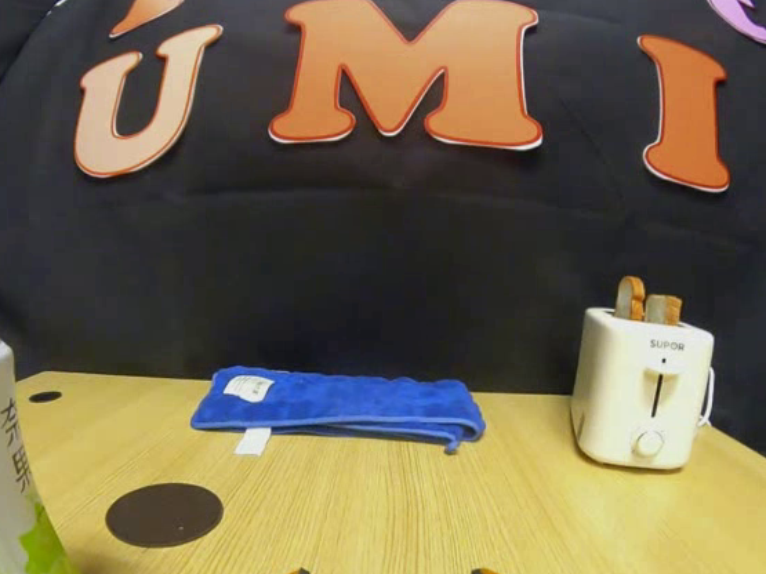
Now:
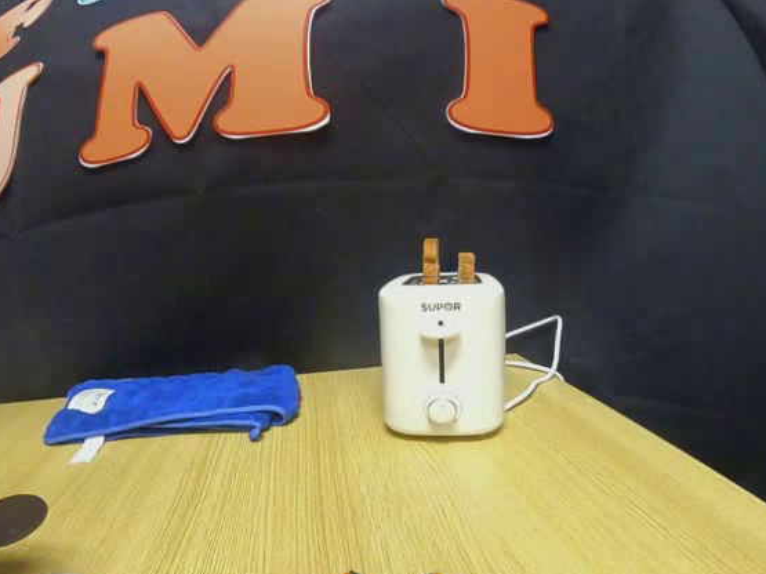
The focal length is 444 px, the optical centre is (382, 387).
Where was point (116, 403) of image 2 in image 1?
[284, 395]
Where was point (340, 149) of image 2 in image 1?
[541, 172]
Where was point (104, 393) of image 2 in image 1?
[264, 383]
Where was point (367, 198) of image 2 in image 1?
[565, 225]
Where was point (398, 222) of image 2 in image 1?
[585, 253]
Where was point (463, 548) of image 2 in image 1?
[697, 571]
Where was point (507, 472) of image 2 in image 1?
[704, 507]
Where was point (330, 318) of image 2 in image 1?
[511, 339]
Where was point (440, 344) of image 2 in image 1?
[659, 380]
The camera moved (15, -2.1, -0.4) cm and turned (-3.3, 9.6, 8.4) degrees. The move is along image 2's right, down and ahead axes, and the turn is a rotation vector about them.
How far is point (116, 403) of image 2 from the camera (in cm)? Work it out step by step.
Same point in image 1: (284, 395)
Lens distortion: too large to triangulate
Estimated depth ≈ 53.7 cm
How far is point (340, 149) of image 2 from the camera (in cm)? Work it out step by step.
Same point in image 1: (541, 172)
Lens distortion: too large to triangulate
Estimated depth ≈ 56.2 cm
